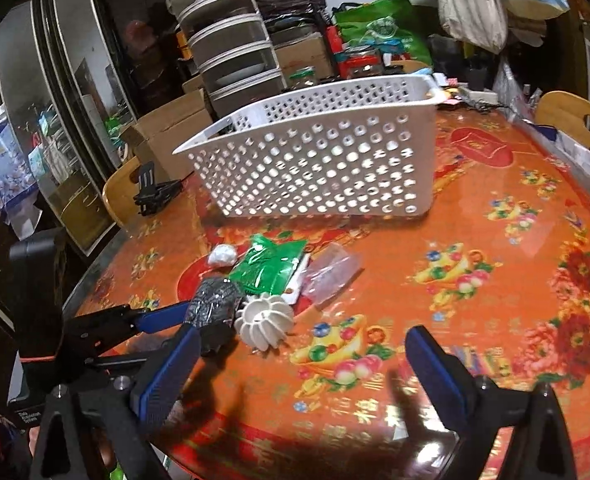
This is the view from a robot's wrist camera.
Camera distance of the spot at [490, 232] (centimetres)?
Seen from the camera, the spot at [490, 232] lies at a depth of 19.7 centimetres.
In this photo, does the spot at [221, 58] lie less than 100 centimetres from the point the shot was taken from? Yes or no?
yes
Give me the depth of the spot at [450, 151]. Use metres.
From where the picture was taken, the spot at [450, 151] is about 0.330 metres away.
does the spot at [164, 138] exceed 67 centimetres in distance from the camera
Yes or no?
no
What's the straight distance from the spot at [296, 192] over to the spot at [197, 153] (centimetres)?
The straight-line distance between the spot at [296, 192] and the spot at [197, 153] is 12.3 centimetres.
